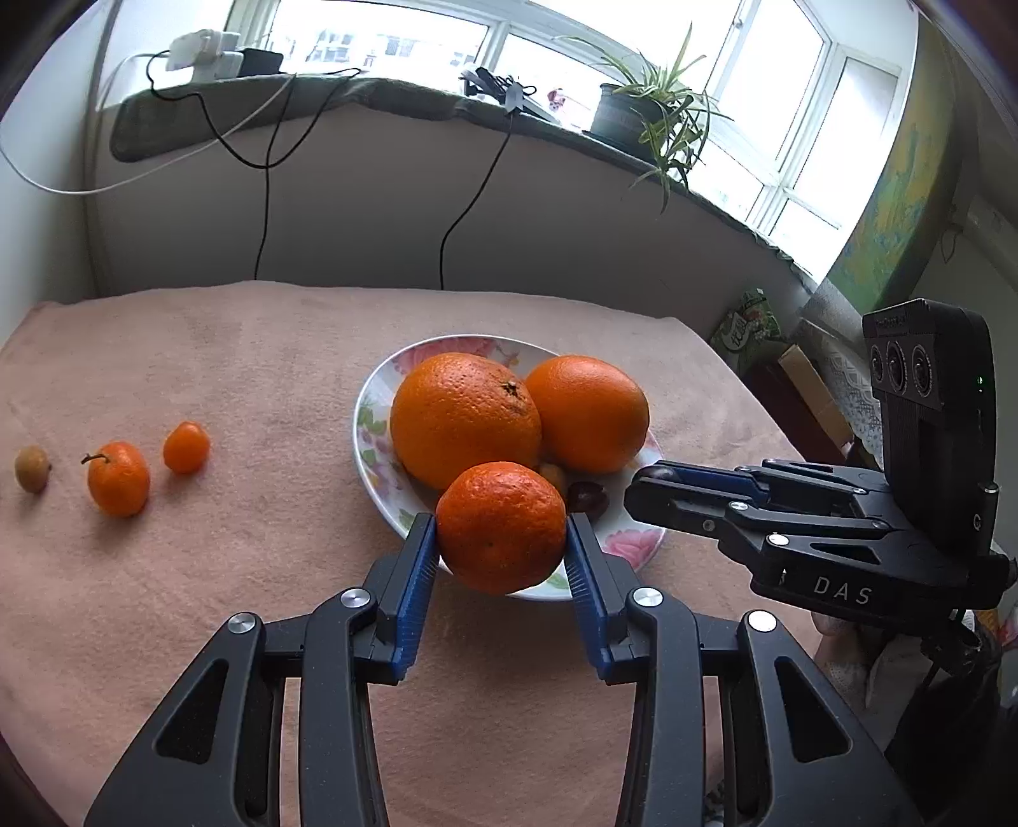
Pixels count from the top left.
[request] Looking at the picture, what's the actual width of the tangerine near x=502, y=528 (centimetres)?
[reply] roughly 3.8 centimetres
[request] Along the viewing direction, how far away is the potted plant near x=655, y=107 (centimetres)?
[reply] roughly 37.7 centimetres
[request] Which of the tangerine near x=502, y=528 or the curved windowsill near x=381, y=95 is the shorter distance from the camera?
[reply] the tangerine
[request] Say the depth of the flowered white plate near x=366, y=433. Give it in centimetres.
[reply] roughly 17.6 centimetres
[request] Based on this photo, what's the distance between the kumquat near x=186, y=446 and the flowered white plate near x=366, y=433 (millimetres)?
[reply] roughly 98 millimetres
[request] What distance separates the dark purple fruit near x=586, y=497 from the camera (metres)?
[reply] roughly 0.198 metres
